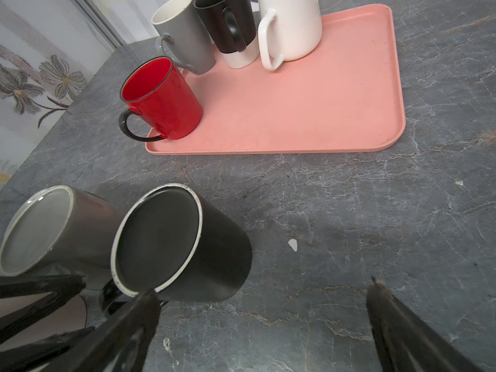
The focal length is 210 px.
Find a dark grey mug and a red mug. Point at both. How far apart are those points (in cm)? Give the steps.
Dark grey mug: pixel (176, 22), depth ≈ 33.7 cm
Red mug: pixel (158, 96), depth ≈ 28.3 cm
Gap in the image plane ≈ 13.1 cm
Depth gap = 33.7 - 28.3 = 5.4 cm
Distance = sqrt(gap in the image plane^2 + depth gap^2) = sqrt(13.1^2 + 5.4^2) = 14.2 cm
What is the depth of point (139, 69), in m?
0.324
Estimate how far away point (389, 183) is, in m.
0.214
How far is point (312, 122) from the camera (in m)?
0.279
